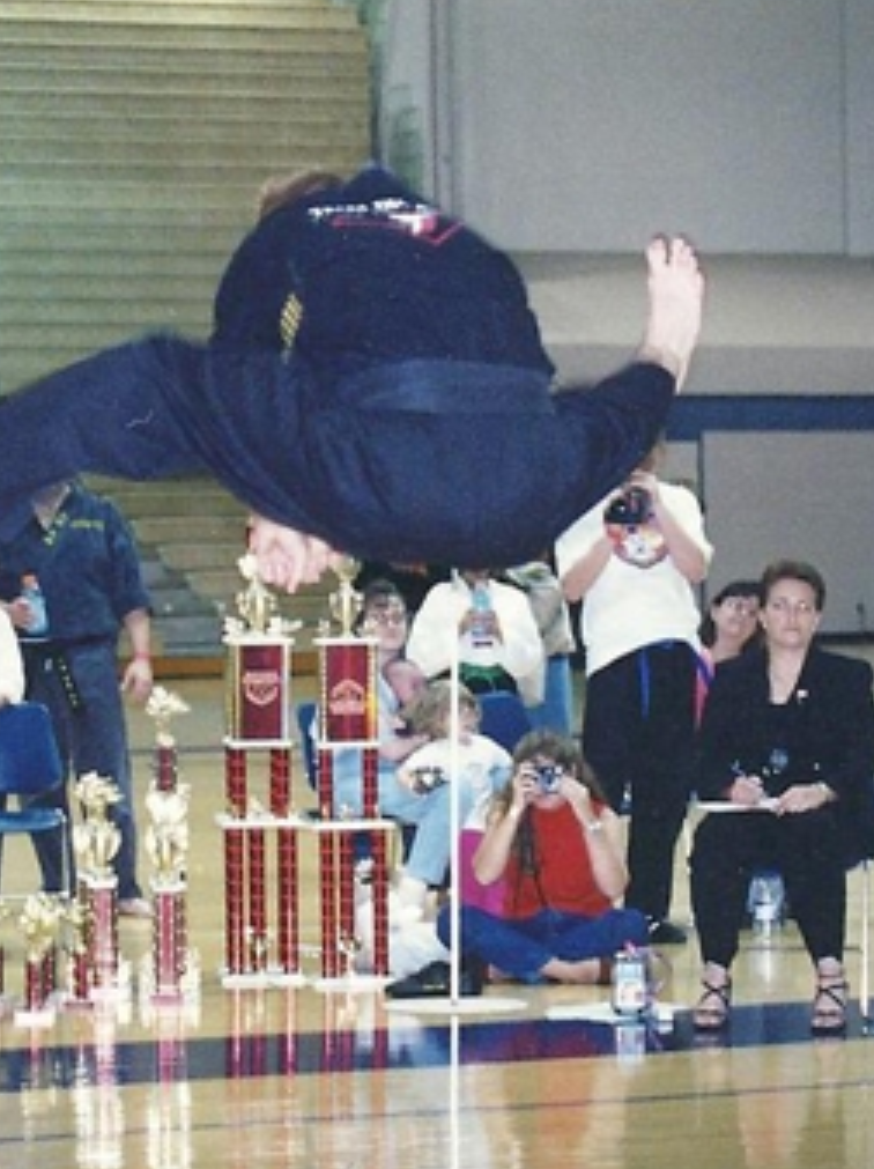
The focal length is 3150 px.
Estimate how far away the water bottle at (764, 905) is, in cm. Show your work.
Opposite edges: (764, 873), (767, 937)
Actual size ≈ 22.1 cm
Size in the image = sqrt((767 - 764)^2 + (937 - 873)^2) = 64 px
Distance from the camera = focal length * actual size / size in the image = 3150 * 22.1 / 64 = 1087.7 cm
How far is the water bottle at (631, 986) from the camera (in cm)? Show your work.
Opposite edges: (630, 944), (630, 1019)
Actual size ≈ 21.4 cm
Size in the image = 1019 - 944 = 75 px
Distance from the camera = focal length * actual size / size in the image = 3150 * 21.4 / 75 = 898.8 cm
